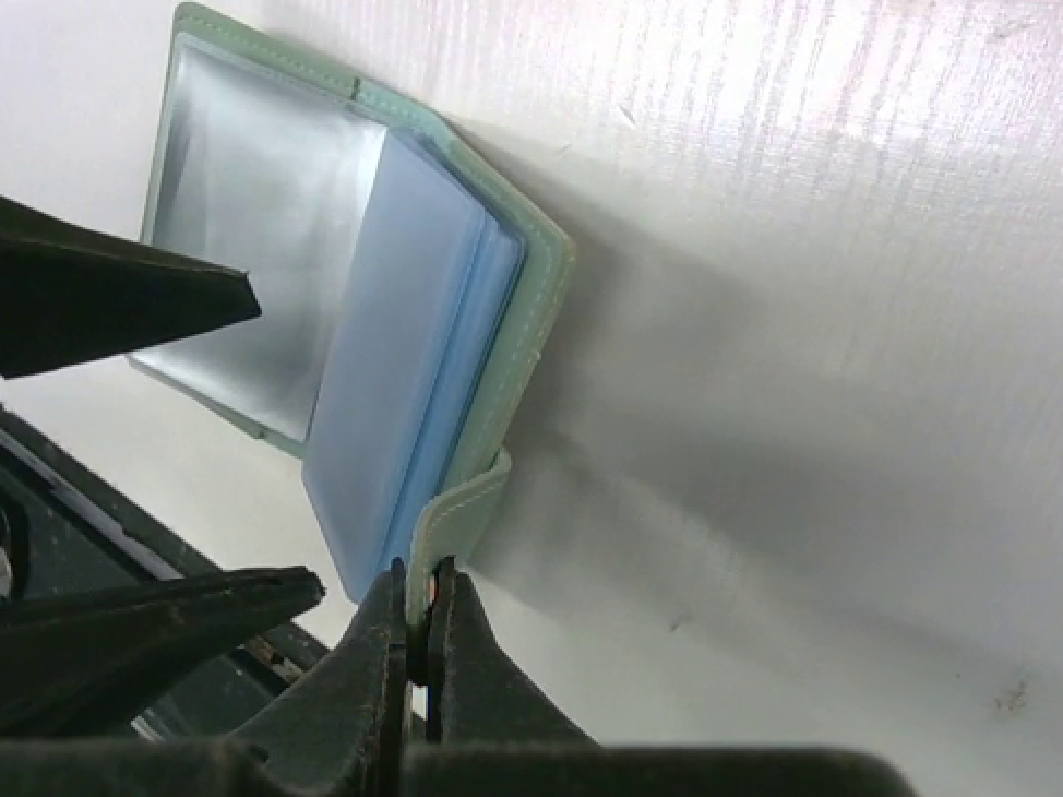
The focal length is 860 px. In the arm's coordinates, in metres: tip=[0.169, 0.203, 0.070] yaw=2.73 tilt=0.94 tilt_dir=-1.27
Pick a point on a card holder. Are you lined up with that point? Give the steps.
Card holder: at (271, 134)
Where the gripper would land if it went straight down: (608, 523)
Offset right in the picture: about -0.088 m
Offset up in the picture: about 0.090 m
Picture right, in the arm's axes = (cos(yaw), sin(yaw)) = (cos(2.73), sin(2.73)) = (-0.916, 0.400)
Picture up, in the arm's axes = (-sin(yaw), cos(yaw)) = (-0.400, -0.916)
Move = offset right * picture right + offset up * picture up = -0.088 * (-0.916, 0.400) + 0.090 * (-0.400, -0.916) = (0.045, -0.118) m
Goal = tip + move = (0.169, 0.203) + (0.045, -0.118) = (0.214, 0.085) m
Length of the move = sqrt(0.045^2 + (-0.118)^2) = 0.126 m
Lined up (within 0.02 m)? 0.126 >= 0.02, so no
